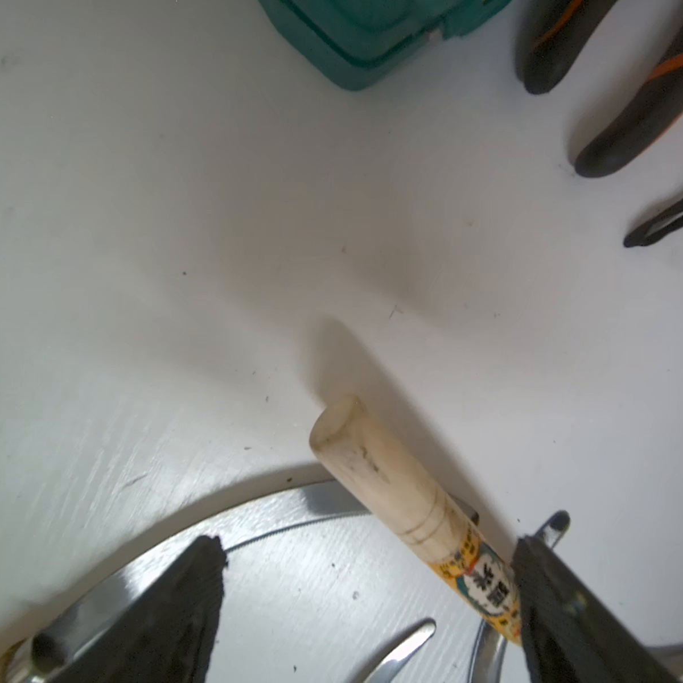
Q1. How far does the teal case at pixel [353, 36] sit from the gripper fingertips? Roughly is fine.
A1. 12 cm

